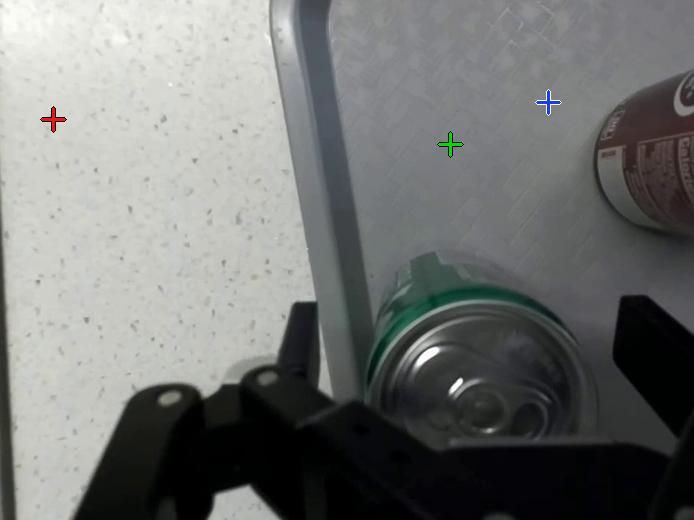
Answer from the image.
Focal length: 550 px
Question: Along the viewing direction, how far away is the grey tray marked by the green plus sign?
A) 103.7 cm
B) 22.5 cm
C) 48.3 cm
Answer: B

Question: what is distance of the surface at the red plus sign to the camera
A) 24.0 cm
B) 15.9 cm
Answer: A

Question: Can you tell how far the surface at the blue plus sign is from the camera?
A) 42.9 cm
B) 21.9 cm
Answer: B

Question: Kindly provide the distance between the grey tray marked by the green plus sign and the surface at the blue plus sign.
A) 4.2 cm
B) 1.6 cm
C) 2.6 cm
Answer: A

